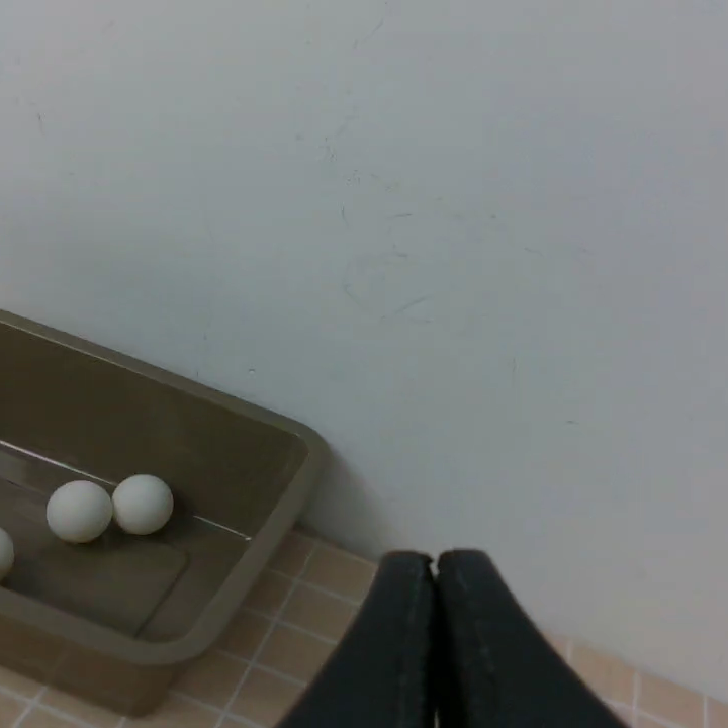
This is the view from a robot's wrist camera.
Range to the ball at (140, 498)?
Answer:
61.0 centimetres.
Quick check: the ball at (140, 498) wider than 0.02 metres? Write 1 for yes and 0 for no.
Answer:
1
